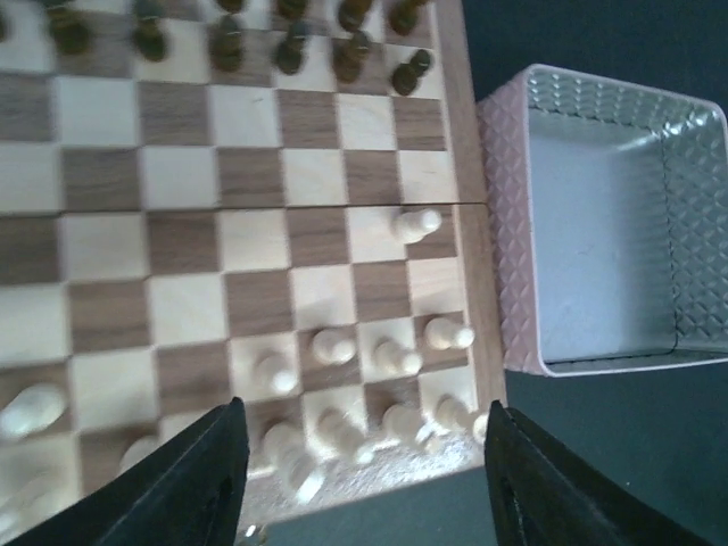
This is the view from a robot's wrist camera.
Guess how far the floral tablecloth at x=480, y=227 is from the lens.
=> I don't see the floral tablecloth anywhere in the frame.
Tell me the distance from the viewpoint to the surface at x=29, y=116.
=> 0.177 m.
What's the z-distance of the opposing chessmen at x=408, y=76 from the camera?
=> 0.224 m.
